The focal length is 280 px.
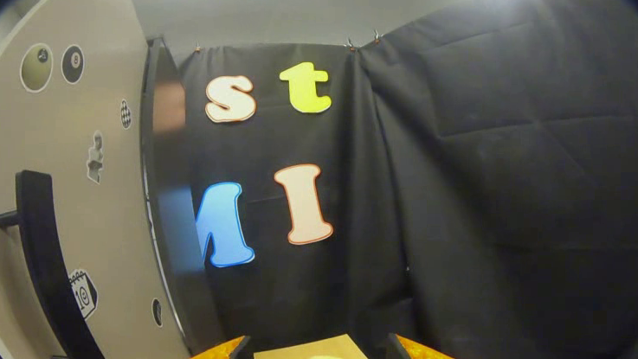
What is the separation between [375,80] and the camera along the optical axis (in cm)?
110.2

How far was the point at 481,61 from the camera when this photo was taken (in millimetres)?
724

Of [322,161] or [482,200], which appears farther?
[322,161]

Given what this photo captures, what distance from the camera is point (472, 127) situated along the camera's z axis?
75.2 centimetres

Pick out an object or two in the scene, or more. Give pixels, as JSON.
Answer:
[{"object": "cabinet door", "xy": [48, 195]}]

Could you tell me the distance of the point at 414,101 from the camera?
3.056ft

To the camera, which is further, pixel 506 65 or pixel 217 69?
pixel 217 69

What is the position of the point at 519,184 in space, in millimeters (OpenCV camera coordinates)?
(550, -13, 620)

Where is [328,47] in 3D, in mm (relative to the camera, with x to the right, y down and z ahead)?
(45, -733, 1198)

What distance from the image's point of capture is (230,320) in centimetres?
77.6

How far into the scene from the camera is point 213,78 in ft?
3.169

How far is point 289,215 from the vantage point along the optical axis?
941mm

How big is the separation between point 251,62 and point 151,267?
1018mm

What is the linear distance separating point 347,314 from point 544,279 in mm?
723

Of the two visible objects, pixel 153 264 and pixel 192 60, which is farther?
pixel 192 60

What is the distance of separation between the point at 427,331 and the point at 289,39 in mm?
1519

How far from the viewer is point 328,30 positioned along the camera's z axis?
1.278 m

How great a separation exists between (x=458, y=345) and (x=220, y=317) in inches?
31.80
